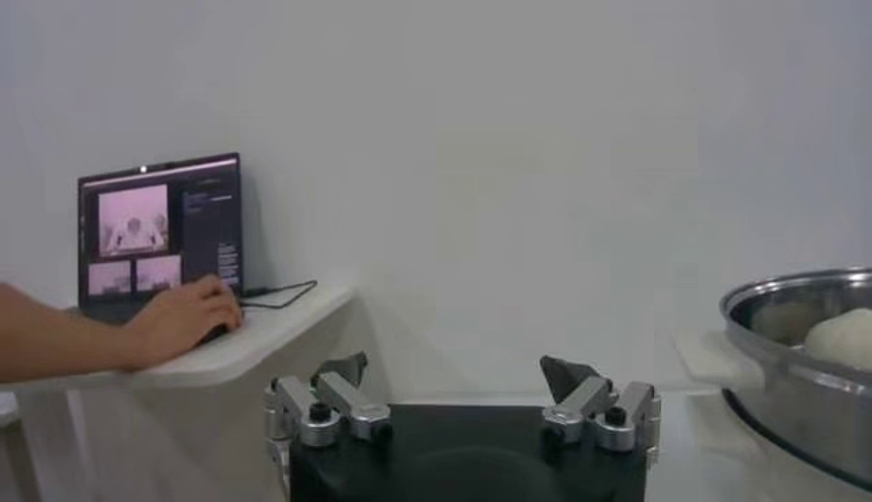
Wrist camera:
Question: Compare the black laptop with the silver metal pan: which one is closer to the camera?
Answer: silver metal pan

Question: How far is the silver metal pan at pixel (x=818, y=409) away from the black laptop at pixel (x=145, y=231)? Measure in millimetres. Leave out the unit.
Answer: 952

